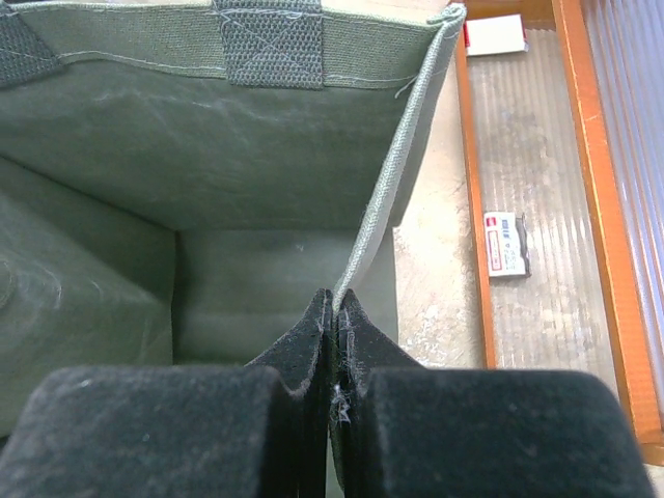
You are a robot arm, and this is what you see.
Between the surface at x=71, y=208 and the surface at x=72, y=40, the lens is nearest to the surface at x=72, y=40.
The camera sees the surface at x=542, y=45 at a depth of 50.7 cm.
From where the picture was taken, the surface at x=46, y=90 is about 18.3 cm away.
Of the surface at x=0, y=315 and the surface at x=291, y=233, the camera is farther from the surface at x=291, y=233.
